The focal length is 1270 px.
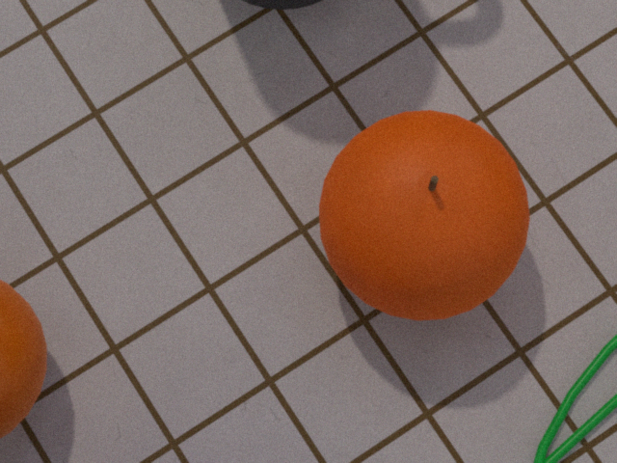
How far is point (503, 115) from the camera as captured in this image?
1.671ft

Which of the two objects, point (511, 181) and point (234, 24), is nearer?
point (511, 181)

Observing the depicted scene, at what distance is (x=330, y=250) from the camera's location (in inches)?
17.77

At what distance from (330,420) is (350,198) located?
9.3 centimetres

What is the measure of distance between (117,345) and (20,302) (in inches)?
1.96

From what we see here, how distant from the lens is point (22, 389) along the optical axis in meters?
0.440

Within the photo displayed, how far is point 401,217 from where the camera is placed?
1.403ft

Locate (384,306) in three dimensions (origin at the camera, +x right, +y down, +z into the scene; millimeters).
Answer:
(27, 26, 449)

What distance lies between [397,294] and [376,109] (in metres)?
0.101

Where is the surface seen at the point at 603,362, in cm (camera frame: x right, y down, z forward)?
(11.2, 4.9, 48.1)

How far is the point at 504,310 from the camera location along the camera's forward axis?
489 mm

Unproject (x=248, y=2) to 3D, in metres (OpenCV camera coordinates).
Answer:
(-0.025, -0.094, 0.521)

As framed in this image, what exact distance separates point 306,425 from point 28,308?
112 millimetres

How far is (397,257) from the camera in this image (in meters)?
0.430

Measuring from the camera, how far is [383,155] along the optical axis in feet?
1.431

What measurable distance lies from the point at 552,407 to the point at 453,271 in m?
0.084

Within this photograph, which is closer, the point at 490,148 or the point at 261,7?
the point at 490,148

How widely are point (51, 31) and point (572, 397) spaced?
254 mm

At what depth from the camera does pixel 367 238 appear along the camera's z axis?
0.433 metres

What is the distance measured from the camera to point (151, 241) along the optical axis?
1.629ft
